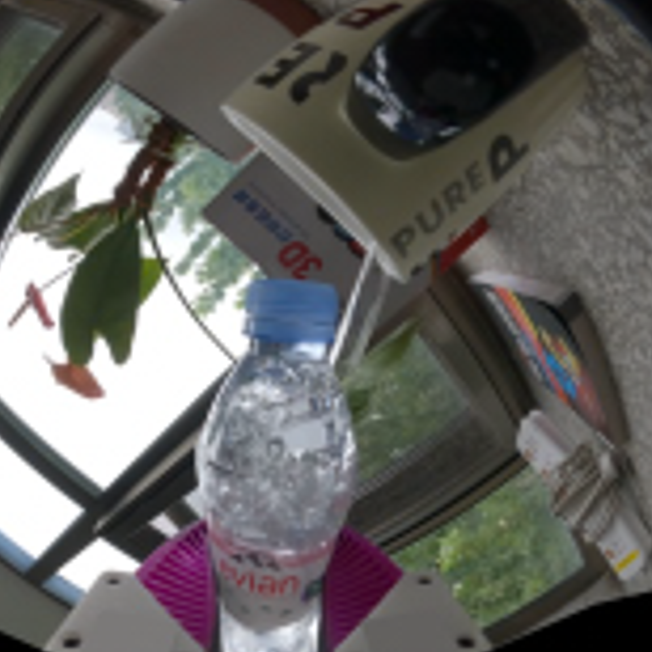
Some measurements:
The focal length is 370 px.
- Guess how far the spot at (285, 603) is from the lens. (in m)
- 0.095 m
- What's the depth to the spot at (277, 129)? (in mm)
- 72 mm
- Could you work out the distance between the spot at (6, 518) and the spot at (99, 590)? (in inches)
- 58.4 in
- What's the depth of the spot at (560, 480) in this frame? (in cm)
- 35.4 cm
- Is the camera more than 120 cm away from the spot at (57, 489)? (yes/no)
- no
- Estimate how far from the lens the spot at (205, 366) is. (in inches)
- 26.6 in
